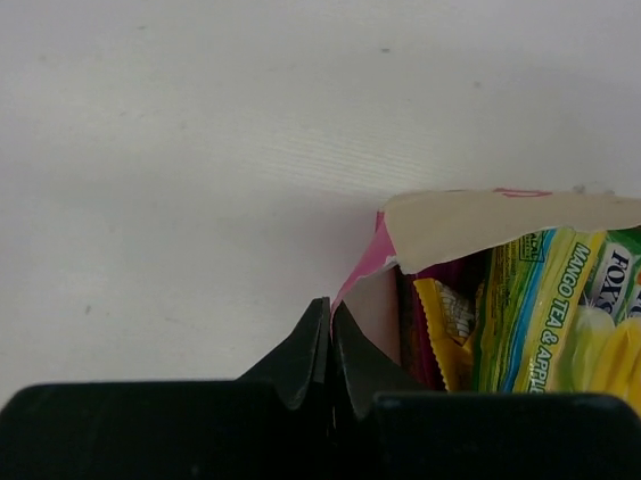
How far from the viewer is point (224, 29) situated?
12.84 inches

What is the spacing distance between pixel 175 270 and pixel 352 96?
0.619ft

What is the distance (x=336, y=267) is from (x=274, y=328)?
2.70 inches

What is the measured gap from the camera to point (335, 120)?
34.0 cm

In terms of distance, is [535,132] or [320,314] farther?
[535,132]

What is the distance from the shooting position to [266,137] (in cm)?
33.8

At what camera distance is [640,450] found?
3.0 cm

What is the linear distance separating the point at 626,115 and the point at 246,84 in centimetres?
30.5

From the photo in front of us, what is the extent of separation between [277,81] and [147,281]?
181 millimetres

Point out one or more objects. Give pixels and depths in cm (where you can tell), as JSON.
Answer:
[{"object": "small yellow wrapper", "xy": [441, 329]}, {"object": "green-yellow packet", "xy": [551, 315], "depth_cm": 25.0}]

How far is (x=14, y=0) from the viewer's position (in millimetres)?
315

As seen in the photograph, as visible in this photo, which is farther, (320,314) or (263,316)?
(263,316)

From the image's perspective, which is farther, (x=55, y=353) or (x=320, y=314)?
(x=55, y=353)

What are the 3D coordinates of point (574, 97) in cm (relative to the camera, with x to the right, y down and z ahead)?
(20.3, -11.4, 35.0)

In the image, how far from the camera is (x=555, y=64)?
1.132 feet

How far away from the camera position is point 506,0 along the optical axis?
33.6 cm

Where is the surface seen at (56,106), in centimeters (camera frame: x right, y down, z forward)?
(-19.0, -9.6, 32.5)

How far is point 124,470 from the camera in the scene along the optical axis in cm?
3.0
